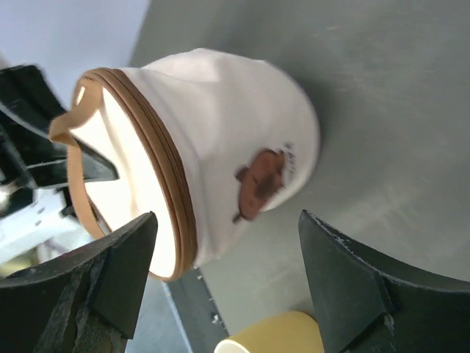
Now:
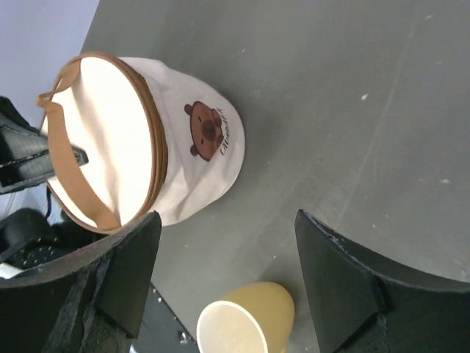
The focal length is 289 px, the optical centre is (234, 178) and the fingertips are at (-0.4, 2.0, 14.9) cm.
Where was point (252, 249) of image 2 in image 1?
[295, 272]
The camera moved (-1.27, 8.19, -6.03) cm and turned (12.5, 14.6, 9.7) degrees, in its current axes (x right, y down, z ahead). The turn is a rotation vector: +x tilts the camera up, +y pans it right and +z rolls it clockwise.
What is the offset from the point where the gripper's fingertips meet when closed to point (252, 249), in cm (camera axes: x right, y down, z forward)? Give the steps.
In image 1: (295, 272)
Lens distortion: small
Corrected for the turn = (295, 272) rotated by (-12.5, -14.6, -9.7) degrees = (244, 338)
Shift in y = 338 - 249 = 89 px
Pixels from centre = 338 - 178 = 160 px
Depth = (focal length * move down - pixels from centre * move ahead) / shift = (289 * 8.19 - 160 * (-6.03)) / 89 = (2366.91 - (-964.8)) / 89 = 3331.71 / 89 = 37.4 cm
Right of the camera = (x - centre x) * depth / focal length = (252 - 234) * 37.4 / 289 = 2.3 cm
Down from the camera = (y - centre y) * depth / focal length = (249 - 178) * 37.4 / 289 = 9.2 cm
Offset = (right, down, depth) - fingertips = (2.3, 9.2, 37.4) - (-0.4, 2.0, 14.9) = (2.7, 7.2, 22.5) cm
Between the fingers? no
